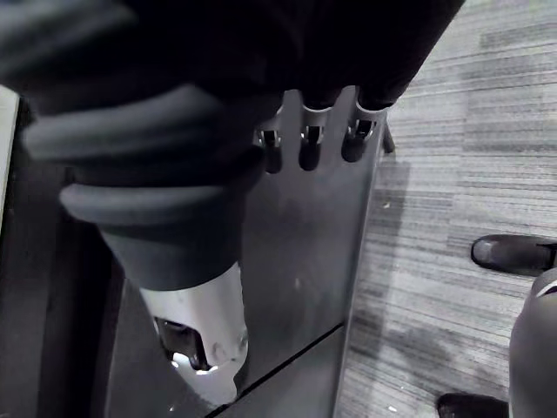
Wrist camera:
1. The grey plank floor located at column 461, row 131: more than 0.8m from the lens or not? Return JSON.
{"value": false}
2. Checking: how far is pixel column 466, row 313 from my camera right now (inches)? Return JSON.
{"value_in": 20.2}
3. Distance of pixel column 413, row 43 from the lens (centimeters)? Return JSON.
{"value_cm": 6.2}
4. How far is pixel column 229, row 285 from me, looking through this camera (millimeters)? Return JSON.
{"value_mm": 70}
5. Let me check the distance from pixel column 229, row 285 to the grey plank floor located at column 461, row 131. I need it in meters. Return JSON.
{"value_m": 0.678}
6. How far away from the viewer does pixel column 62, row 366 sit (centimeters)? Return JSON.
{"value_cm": 9.6}
